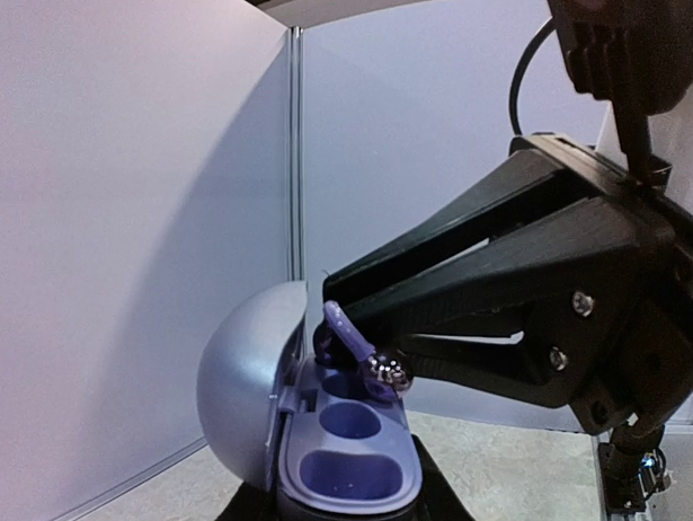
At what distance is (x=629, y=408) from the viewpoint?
8.3 centimetres

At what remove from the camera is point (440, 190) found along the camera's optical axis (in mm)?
790

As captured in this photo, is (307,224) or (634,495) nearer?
(634,495)

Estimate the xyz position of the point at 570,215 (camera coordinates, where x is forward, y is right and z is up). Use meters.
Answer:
(0.081, 0.054, 0.010)

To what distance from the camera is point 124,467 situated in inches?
20.68

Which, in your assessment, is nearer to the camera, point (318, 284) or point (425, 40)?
point (425, 40)

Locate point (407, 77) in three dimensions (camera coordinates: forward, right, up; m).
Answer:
(0.785, 0.137, 0.409)

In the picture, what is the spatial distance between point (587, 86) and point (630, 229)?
38 mm

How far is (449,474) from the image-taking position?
1.887 ft

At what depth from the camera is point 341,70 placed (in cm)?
85.4

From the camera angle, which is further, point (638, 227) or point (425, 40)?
point (425, 40)

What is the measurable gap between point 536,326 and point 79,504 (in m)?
0.702

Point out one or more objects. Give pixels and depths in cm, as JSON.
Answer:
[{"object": "charging case", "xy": [348, 477], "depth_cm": 6.3}]

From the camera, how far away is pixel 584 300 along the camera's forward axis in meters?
0.080

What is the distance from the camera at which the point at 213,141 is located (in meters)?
0.699

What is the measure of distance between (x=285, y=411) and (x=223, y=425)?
1.3 centimetres

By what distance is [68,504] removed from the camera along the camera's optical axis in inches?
16.32

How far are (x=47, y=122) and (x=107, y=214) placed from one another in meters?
0.172
